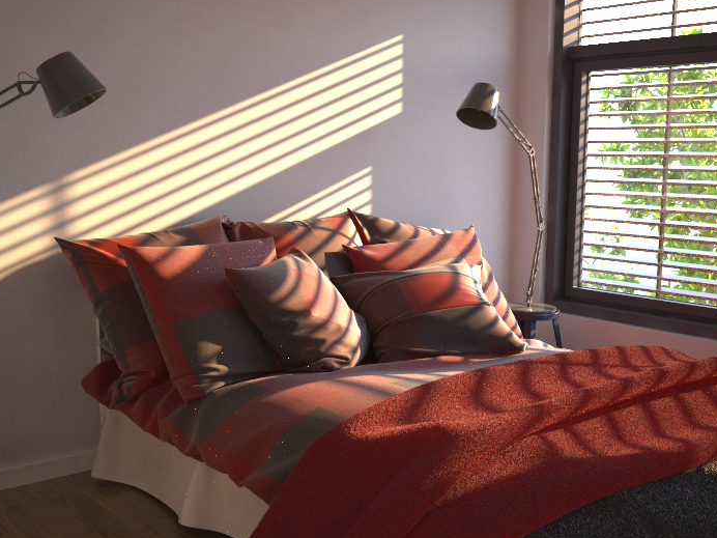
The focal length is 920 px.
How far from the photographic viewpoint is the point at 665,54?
461 cm

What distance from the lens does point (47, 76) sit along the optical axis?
9.50ft

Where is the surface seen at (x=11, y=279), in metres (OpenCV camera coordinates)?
(-1.32, 0.04, 3.49)

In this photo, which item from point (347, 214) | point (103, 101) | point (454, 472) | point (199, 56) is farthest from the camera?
point (347, 214)

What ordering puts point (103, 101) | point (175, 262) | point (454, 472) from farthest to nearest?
point (103, 101), point (175, 262), point (454, 472)

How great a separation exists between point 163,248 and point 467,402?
1.30 metres

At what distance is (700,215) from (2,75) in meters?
3.24

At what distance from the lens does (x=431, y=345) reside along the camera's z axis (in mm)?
3467

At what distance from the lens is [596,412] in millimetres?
2655

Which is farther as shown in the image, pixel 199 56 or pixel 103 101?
pixel 199 56

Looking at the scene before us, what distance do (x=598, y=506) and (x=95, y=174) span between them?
2.37m

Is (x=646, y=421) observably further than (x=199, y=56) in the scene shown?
No

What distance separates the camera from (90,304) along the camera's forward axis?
3698mm

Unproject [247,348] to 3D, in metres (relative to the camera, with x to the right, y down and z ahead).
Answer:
(-0.40, 0.28, 3.26)

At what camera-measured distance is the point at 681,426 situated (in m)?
2.69

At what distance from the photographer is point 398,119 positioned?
4.62 meters

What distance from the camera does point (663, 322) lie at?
15.1ft

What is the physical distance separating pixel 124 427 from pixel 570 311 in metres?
2.58

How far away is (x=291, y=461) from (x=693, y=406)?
1.26m

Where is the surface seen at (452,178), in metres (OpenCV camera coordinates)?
(0.50, -0.48, 4.90)

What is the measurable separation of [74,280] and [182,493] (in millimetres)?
993

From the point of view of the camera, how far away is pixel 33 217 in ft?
11.6

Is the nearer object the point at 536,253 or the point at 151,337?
the point at 151,337
